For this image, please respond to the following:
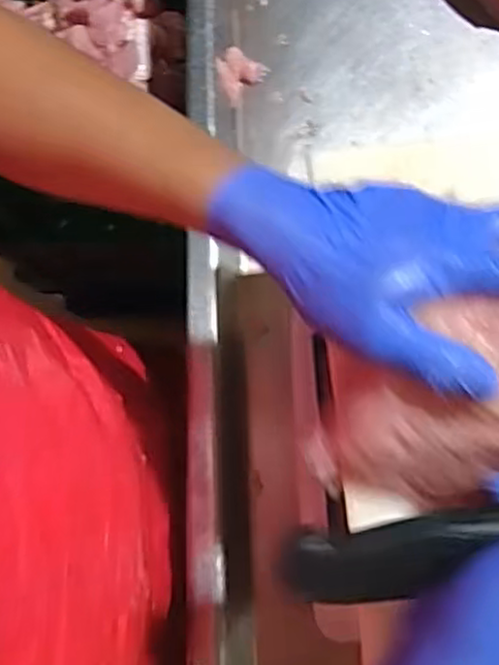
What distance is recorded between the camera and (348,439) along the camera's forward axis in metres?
0.361

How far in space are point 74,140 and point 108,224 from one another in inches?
22.02

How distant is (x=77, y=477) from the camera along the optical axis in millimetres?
373

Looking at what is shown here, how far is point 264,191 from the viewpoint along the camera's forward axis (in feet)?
1.127

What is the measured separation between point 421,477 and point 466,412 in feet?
0.155

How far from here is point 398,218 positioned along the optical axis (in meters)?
0.339

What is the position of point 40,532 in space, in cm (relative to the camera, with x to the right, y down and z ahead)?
(-8.1, 7.5, 32.5)

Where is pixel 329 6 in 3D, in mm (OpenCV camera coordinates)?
(79, -331, 634)

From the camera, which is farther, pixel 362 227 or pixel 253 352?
pixel 253 352

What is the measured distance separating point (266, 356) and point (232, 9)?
1.109ft

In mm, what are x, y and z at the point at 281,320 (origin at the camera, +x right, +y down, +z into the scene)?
(30, -14, 596)

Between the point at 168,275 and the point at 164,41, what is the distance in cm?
39.9

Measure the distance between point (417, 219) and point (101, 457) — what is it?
0.214 metres

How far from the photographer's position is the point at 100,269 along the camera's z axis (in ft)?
3.508

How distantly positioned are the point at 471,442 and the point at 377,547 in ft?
0.206

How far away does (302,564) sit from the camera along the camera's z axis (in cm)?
33.5

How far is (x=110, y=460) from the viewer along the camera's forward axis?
1.403ft

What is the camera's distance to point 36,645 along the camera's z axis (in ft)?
1.050

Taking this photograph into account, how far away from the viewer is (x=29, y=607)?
0.314 m
